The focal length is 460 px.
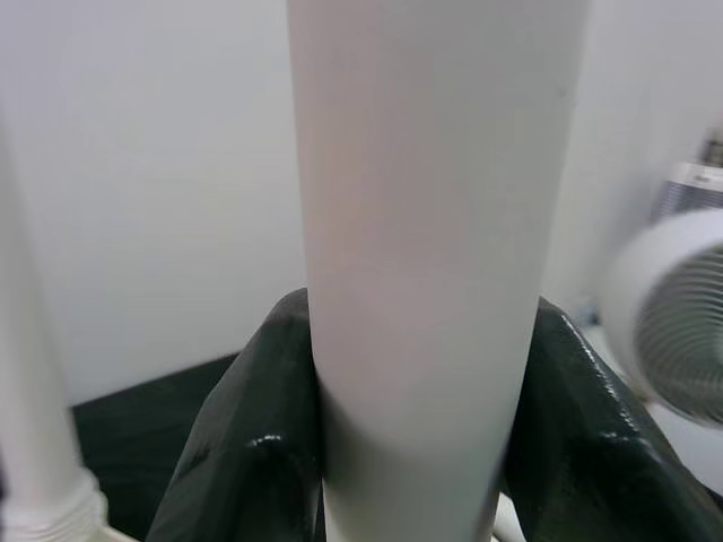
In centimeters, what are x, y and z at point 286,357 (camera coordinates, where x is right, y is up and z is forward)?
(-1.1, -1.3, 6.4)

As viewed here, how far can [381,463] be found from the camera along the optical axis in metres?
0.065

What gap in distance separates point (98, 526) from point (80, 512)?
0.058 feet

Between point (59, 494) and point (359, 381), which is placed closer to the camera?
point (359, 381)

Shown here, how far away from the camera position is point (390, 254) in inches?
2.19

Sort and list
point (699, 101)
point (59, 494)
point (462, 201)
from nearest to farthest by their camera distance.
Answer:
1. point (462, 201)
2. point (59, 494)
3. point (699, 101)

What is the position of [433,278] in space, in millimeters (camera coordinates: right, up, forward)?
(8, -1, 56)

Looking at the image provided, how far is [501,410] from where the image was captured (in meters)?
0.064

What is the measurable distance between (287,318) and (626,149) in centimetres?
92.9

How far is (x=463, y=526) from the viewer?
0.228 ft

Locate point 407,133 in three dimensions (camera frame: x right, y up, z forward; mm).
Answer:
(5, 15, 53)

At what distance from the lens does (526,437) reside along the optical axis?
6.3cm

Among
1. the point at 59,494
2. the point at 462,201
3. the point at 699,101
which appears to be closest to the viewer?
the point at 462,201

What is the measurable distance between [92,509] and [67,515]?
13 millimetres

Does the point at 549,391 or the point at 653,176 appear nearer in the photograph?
the point at 549,391

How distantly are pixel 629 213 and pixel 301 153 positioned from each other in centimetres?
99.3

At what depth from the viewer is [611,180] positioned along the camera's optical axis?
839mm

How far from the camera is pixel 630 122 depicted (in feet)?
2.672

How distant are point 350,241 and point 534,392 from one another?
33 millimetres

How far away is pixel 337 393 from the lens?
6.4 cm

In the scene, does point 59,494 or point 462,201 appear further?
point 59,494

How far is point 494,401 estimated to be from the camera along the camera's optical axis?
6.3cm

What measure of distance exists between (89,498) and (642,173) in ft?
3.190
